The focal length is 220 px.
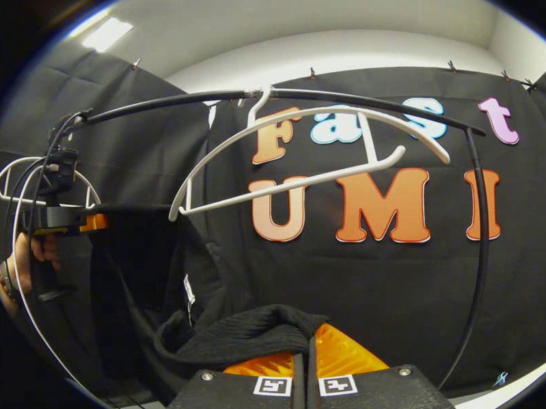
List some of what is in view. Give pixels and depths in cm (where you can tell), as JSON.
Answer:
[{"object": "black rail", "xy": [352, 100], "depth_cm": 27.6}, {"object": "bunched garment", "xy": [251, 332]}, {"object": "bare white hanger", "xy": [305, 144]}]

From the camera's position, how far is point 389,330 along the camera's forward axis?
24.66 inches

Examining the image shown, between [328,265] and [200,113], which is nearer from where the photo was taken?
[328,265]

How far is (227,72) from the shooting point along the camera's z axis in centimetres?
148.8

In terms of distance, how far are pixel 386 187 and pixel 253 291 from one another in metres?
0.806

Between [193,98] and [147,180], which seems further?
[147,180]

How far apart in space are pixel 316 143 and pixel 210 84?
1236 mm

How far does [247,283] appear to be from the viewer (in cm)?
102.1

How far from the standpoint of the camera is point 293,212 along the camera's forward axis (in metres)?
0.962

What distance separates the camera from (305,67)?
1.136 meters

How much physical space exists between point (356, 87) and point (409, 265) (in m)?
0.969

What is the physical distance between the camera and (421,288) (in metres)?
0.616

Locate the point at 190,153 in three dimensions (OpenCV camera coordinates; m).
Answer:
(-0.495, -0.345, 1.203)

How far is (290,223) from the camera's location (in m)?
0.956

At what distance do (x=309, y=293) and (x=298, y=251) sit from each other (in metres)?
0.213

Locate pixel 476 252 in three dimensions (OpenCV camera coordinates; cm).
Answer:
(74.5, 19.5, 52.6)

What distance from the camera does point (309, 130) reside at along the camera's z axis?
101.3cm

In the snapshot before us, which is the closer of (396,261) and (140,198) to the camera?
(396,261)
